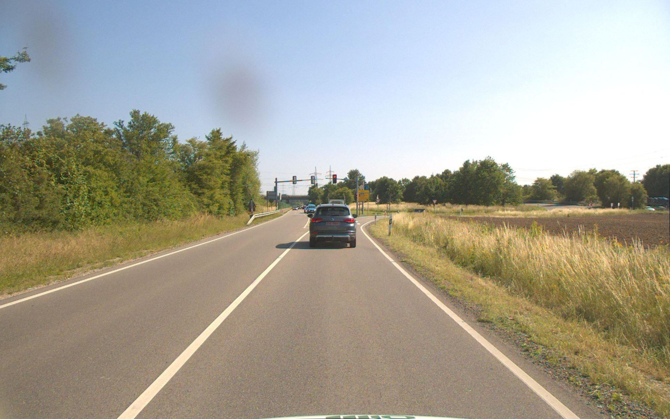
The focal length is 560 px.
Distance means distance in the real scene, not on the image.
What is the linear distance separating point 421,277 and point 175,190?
863 inches

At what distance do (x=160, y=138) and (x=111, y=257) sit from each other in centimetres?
2522

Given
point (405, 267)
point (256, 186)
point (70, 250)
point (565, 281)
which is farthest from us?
point (256, 186)

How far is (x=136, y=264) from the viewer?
14.4 meters

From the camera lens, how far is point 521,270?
40.7 ft

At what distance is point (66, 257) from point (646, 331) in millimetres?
13041

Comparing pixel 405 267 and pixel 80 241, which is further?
pixel 80 241

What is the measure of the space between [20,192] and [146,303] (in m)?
10.2

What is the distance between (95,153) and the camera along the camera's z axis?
873 inches

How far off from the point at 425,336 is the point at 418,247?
585 inches

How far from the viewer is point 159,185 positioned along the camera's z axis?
28.5 m

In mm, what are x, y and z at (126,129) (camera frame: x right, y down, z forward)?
(-15641, -5337, 41229)

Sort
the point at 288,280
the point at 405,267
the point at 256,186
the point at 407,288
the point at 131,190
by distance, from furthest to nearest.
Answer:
the point at 256,186
the point at 131,190
the point at 405,267
the point at 288,280
the point at 407,288

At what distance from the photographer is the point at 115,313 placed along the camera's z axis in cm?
797

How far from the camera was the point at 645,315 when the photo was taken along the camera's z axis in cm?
767

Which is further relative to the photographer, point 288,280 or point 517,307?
point 288,280

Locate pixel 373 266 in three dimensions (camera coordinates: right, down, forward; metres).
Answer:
(0.88, 1.51, 14.74)

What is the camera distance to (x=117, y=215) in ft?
79.8

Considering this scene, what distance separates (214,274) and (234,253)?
18.6ft

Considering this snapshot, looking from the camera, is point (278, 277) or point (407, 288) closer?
point (407, 288)

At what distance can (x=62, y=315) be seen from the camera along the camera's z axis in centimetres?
769

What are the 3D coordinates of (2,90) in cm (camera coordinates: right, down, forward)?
(-869, -284, 1451)

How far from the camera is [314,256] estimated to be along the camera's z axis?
57.5 ft
